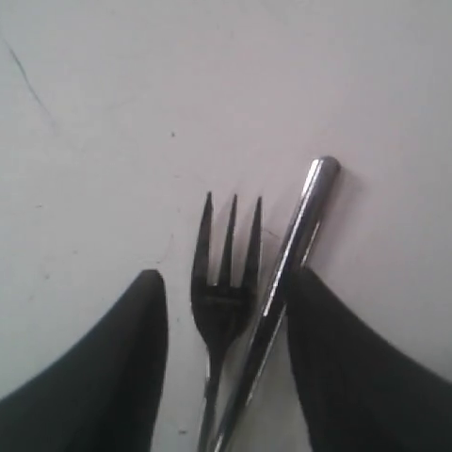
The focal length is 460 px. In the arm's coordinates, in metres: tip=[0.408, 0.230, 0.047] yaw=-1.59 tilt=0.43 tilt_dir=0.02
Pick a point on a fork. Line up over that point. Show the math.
Fork: at (220, 306)
Going straight down, the gripper lands at: (219, 313)
Gap right in the image ≈ 0.001 m
Gap up in the image ≈ 0.003 m
Image right, in the arm's axes = (cos(yaw), sin(yaw)) = (cos(-1.59), sin(-1.59)) = (-0.019, -1.000)
Image up, in the arm's axes = (-sin(yaw), cos(yaw)) = (1.000, -0.019)
Move = gap right × image right + gap up × image up = 0.001 × (-0.019, -1.000) + 0.003 × (1.000, -0.019) = (0.003, -0.001) m
New position = tip + move = (0.408, 0.230) + (0.003, -0.001) = (0.411, 0.229) m
Distance to move = √(0.003² + (-0.001)²) = 0.003 m
Lined up before moving (within 0.02 m)? 0.003 < 0.02, so yes
